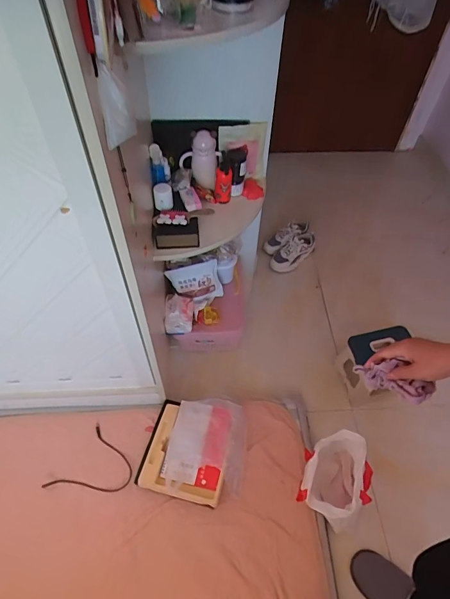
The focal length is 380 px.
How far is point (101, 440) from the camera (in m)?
1.177
